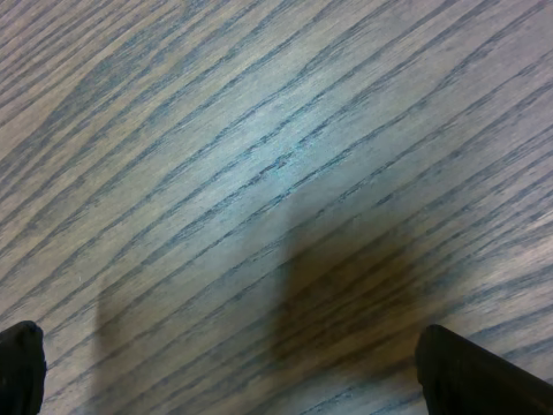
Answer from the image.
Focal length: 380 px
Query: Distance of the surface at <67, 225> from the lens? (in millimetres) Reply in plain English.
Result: The camera is separated from the surface at <67, 225> by 125 millimetres.
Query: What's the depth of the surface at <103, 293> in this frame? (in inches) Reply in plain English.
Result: From where the picture was taken, the surface at <103, 293> is about 4.8 inches away.
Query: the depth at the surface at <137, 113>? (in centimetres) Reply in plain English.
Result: The camera is separated from the surface at <137, 113> by 12.5 centimetres.
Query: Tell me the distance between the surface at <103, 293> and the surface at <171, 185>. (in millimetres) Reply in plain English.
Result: Measured point to point, the surface at <103, 293> and the surface at <171, 185> are 44 millimetres apart.
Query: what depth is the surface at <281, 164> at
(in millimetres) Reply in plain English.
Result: The camera sees the surface at <281, 164> at a depth of 120 millimetres.
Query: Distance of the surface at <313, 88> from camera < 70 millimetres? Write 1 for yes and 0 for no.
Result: 0
